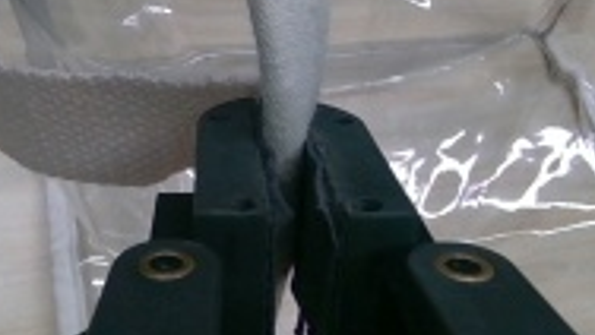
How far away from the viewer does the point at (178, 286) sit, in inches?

Estimated at 2.7 inches.

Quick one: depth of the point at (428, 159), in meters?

0.309 meters or so.

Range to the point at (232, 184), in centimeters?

8.5 centimeters from the camera.

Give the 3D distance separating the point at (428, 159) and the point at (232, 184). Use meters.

Just about 0.233 meters.

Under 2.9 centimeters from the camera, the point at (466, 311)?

no

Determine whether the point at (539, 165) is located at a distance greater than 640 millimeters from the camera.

no

